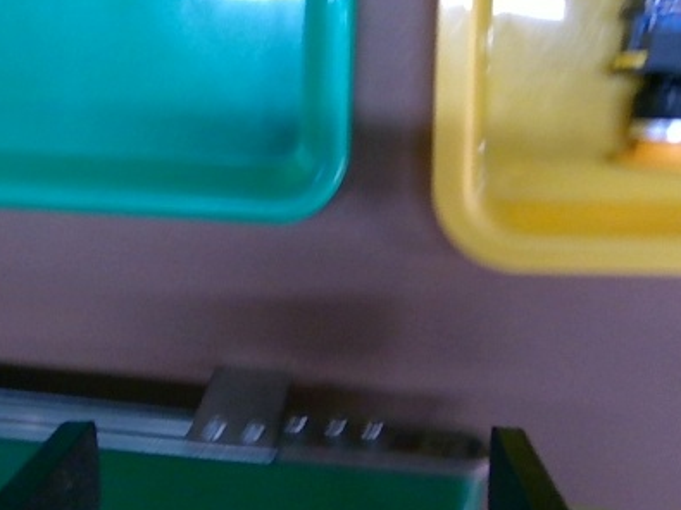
Depth estimate for the yellow tray @ (599, 238), please. -> 10.7 in
From where this photo was taken, how far away is the spot at pixel (473, 483)? -> 10.0 in
How far off is the green tray @ (66, 174) from whoever took this picture? -> 11.1 in
Depth estimate for the spot at pixel (440, 212), please. -> 10.5 in
Please report the distance between the lens and the spot at pixel (261, 112). -> 11.1 in
Please report the distance between the lens and the spot at pixel (450, 52). -> 9.9 in
Estimate the distance that separates the yellow tray @ (599, 238) and the green tray @ (66, 174). -> 8.8 in
If you measured straight from the spot at pixel (450, 52) to the spot at pixel (440, 212) with a ruler, what would you get? -> 2.5 in
